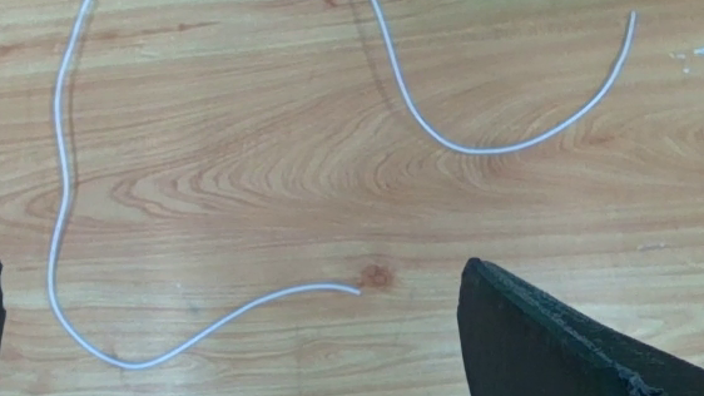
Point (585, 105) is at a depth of 0.419 m.
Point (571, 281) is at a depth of 0.404 m.
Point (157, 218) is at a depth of 0.390 m.
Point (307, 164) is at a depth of 0.401 m.
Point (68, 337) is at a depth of 0.377 m.
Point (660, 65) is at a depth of 0.426 m.
